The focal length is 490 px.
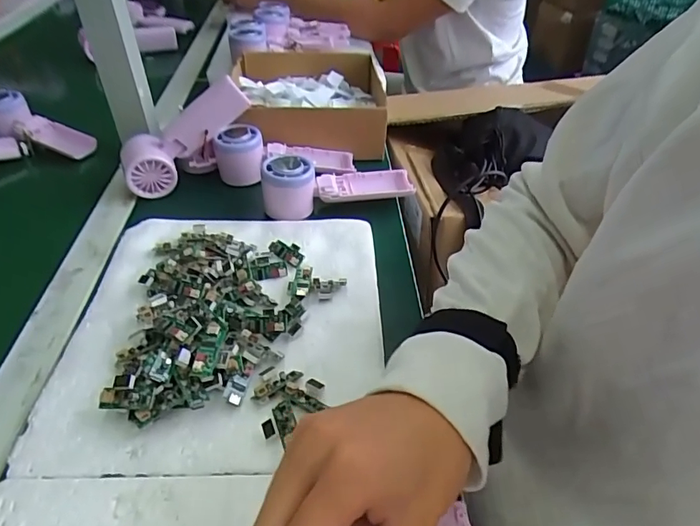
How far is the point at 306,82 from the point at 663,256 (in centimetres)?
56.6

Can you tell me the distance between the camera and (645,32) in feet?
6.54

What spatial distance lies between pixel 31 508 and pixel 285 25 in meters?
0.74

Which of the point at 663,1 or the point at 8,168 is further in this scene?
the point at 663,1

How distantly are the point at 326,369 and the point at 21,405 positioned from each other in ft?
0.73

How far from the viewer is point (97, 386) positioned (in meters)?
0.35

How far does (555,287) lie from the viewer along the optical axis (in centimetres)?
34.0

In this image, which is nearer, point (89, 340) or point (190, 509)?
point (190, 509)

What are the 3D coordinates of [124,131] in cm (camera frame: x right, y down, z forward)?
(-27.4, -15.9, 59.3)

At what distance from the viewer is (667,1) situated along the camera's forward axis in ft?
6.40

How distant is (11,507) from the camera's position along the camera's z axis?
29.1cm

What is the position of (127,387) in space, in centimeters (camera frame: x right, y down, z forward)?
(-14.7, 8.2, 32.2)

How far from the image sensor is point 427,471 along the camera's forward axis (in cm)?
22.3

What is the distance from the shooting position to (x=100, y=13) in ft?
1.67

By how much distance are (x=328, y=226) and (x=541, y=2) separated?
7.799ft

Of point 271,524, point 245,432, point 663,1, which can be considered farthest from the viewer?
point 663,1

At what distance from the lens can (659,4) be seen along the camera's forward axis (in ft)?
6.44

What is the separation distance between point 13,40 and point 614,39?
2184 mm

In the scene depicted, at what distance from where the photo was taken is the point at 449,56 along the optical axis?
1.00 m

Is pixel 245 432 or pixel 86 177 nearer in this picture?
pixel 245 432

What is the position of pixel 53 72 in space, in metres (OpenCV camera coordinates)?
(-0.613, -0.394, 1.010)

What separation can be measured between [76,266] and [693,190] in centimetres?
48.4

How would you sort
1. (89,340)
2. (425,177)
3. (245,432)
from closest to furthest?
1. (245,432)
2. (89,340)
3. (425,177)
